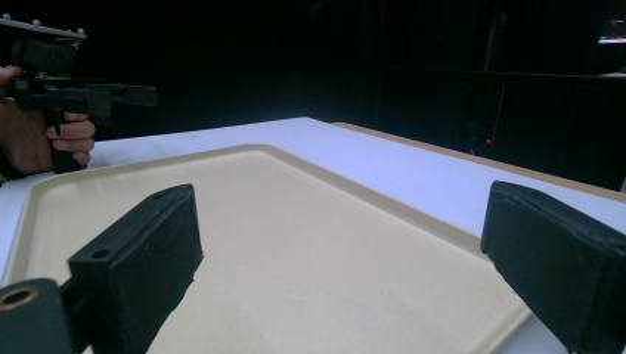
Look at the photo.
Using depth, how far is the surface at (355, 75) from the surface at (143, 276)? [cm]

It comes to 150.7cm.

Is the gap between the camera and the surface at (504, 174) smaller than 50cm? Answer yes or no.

Yes.

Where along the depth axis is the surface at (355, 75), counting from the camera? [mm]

I'd estimate 1474mm.

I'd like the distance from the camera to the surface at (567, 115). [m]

About 1.394m.

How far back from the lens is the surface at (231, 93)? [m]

I'd say 1.084m.

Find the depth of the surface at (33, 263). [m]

I'd estimate 0.215m.

